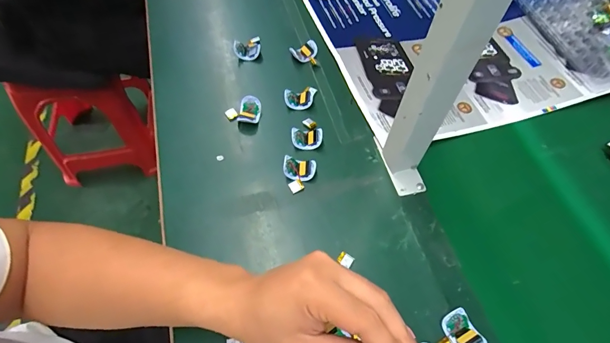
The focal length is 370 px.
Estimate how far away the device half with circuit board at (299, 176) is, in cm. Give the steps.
Edges: (294, 158), (294, 194)
Physical span ≈ 4.8 cm
Span in the image = 194 − 158 = 36 px
Distance from the camera = focal length × physical span / span in the image = 370 × 4.8 / 36 = 49.3 cm
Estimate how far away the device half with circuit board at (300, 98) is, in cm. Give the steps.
Edges: (284, 91), (317, 91)
Physical span ≈ 5.1 cm
Span in the image = 317 − 284 = 33 px
Distance from the camera = focal length × physical span / span in the image = 370 × 5.1 / 33 = 57.2 cm
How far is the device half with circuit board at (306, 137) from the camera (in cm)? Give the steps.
Edges: (291, 138), (322, 138)
Physical span ≈ 4.5 cm
Span in the image = 322 − 291 = 31 px
Distance from the camera = focal length × physical span / span in the image = 370 × 4.5 / 31 = 53.7 cm
